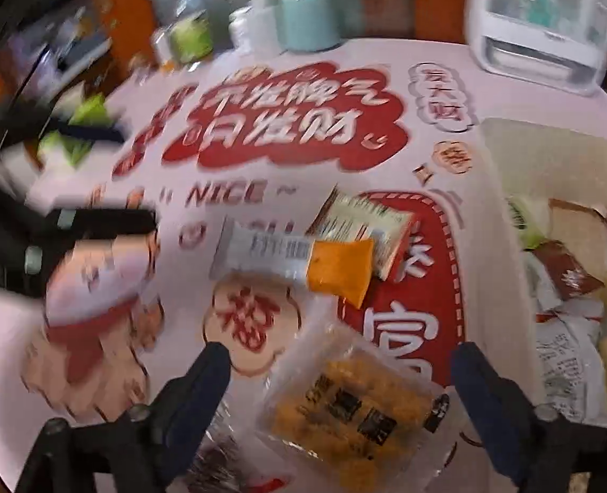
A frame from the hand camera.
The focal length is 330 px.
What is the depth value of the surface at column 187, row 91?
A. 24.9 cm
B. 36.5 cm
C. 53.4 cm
C.

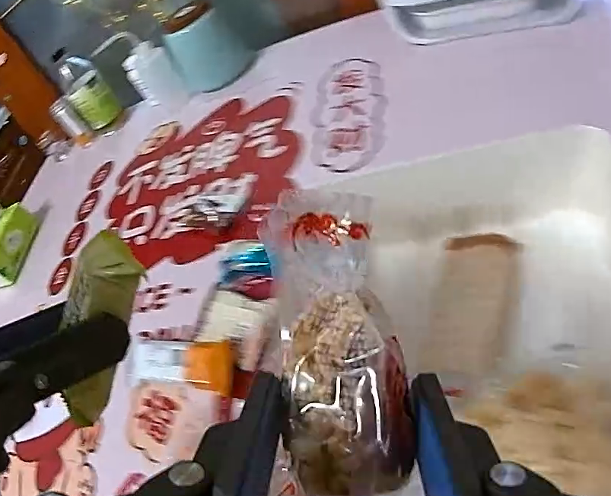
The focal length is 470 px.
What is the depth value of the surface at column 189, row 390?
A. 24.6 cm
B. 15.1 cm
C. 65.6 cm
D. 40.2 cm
D.

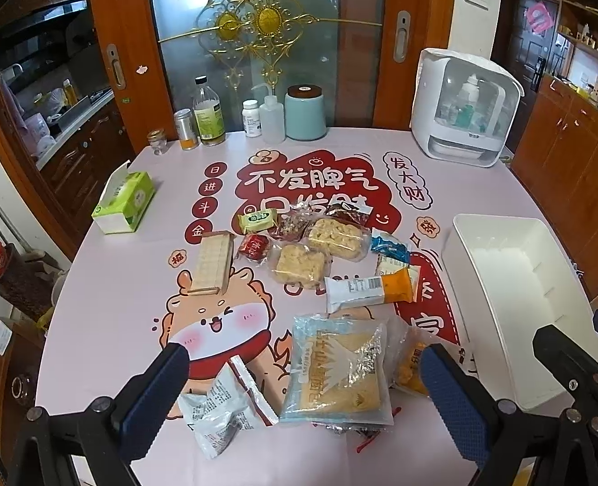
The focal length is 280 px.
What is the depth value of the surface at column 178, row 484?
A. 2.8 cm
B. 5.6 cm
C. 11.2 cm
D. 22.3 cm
D.

